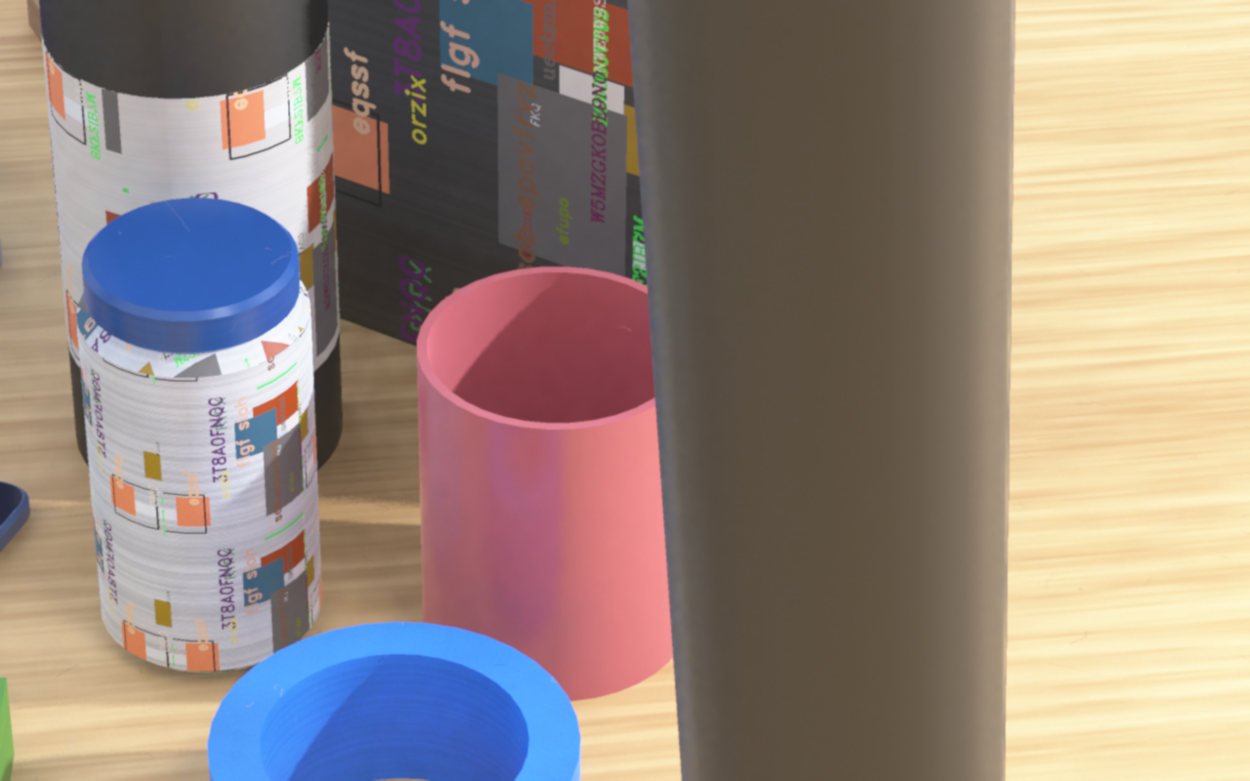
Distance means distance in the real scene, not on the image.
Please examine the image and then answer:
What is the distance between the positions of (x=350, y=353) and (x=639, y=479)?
8.35 inches

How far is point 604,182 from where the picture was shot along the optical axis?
128.3 centimetres

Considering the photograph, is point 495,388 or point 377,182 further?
point 377,182

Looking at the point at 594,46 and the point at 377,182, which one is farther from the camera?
the point at 377,182

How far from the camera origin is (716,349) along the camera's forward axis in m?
0.668

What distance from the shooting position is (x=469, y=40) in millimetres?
1283

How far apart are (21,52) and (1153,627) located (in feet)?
1.692

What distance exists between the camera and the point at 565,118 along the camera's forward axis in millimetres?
1278

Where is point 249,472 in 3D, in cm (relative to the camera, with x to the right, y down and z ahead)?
(-11.0, 2.4, 118.2)

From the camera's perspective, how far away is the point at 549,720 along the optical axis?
114.0cm

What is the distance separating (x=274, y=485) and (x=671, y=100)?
1.865 feet

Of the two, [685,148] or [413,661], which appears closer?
[685,148]

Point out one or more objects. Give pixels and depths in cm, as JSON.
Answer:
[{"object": "jar", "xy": [200, 433], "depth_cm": 116.8}]

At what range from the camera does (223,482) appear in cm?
118.0

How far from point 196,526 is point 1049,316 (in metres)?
0.345

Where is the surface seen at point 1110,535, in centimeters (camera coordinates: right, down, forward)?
(15.6, 4.6, 129.0)

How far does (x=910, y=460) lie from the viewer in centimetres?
67.9

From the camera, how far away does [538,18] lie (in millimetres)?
1262
